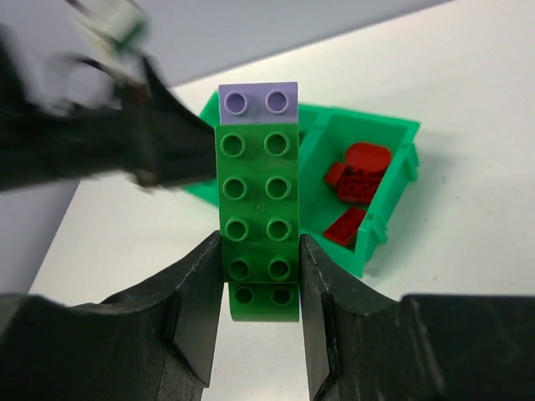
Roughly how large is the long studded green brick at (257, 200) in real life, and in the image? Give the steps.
Physical size ≈ 8.1 cm
Edges: (256, 125), (259, 320)
Size in the image = √((259 - 256)² + (320 - 125)²) = 195 px
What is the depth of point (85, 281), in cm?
63.9
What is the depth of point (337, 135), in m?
0.436
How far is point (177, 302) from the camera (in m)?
0.077
